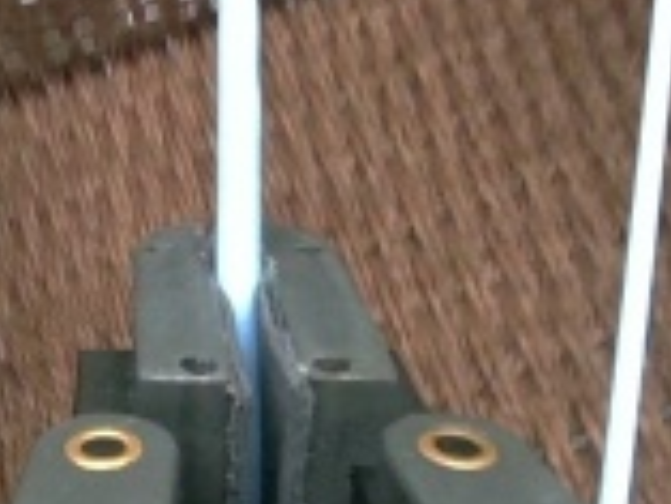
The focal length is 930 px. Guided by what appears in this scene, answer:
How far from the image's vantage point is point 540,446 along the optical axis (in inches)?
10.09

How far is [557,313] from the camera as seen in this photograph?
0.899ft

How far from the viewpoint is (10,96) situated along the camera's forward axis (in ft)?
1.067

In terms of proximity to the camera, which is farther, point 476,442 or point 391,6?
point 391,6

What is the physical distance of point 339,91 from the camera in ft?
1.042

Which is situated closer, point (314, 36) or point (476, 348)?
point (476, 348)

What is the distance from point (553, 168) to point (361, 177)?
0.184 ft

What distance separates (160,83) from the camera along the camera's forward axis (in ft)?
1.063

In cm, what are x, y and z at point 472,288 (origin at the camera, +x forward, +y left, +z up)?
(27.9, -3.7, -1.0)

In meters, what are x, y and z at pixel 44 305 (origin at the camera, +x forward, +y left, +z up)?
(0.284, 0.092, -0.017)

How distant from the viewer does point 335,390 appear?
8.0 cm

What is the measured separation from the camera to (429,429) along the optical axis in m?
0.079

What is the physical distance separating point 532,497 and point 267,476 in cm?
2.6

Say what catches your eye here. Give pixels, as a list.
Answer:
- blue wire (241,138)

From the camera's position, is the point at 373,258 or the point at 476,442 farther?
the point at 373,258

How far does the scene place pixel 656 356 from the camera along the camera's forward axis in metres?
0.266

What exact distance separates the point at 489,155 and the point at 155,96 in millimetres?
113
